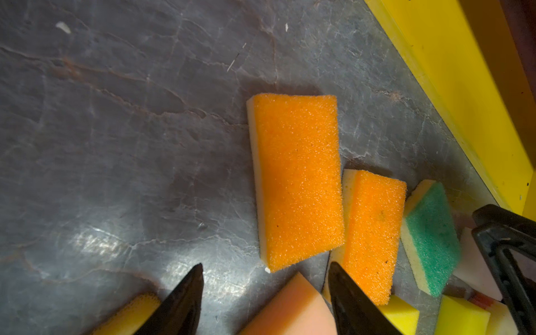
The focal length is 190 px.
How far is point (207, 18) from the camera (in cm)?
12.6
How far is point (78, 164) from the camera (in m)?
0.102
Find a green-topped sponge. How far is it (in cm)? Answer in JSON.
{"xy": [430, 242], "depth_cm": 22.0}
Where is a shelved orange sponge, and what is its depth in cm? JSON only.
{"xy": [293, 122], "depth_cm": 13.4}
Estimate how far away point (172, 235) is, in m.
0.123
